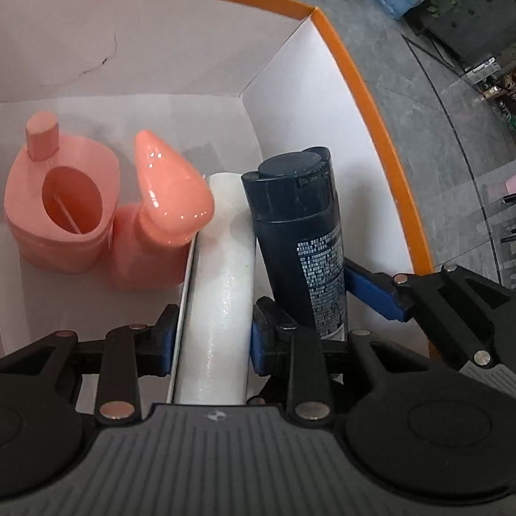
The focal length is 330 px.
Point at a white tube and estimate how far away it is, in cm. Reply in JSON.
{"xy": [213, 361], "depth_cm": 11.1}
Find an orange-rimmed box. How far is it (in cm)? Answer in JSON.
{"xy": [237, 74], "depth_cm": 24.0}
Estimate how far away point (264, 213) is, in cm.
13.7
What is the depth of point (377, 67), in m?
1.289
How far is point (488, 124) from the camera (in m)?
2.150
